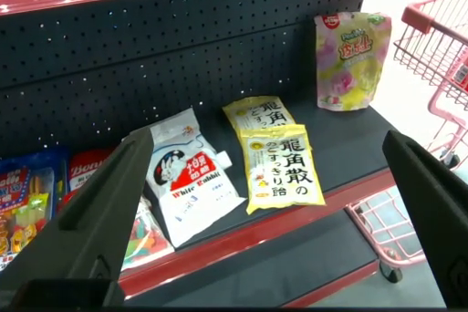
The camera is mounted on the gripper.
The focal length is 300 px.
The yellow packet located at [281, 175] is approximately 12.4 cm in width.
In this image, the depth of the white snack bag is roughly 49.5 cm.
